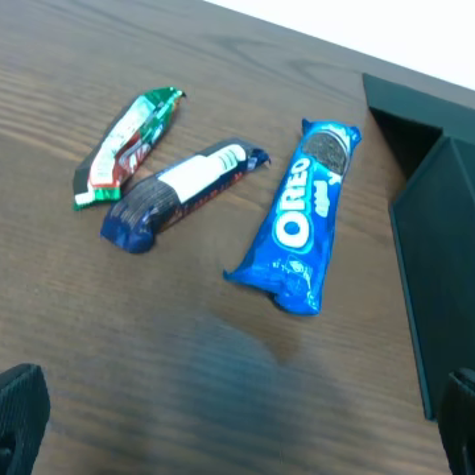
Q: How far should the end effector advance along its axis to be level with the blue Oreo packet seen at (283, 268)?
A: approximately 14.5 centimeters
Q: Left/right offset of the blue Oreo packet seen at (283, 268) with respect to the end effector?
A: 2.5 centimeters to the right
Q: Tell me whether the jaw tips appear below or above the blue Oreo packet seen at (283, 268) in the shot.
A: below
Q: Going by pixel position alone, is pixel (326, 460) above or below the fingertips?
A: below
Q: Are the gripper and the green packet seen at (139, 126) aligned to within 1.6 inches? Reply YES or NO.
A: NO
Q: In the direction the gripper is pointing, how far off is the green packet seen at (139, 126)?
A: approximately 23.4 centimeters
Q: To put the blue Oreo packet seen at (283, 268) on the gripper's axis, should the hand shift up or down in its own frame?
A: down
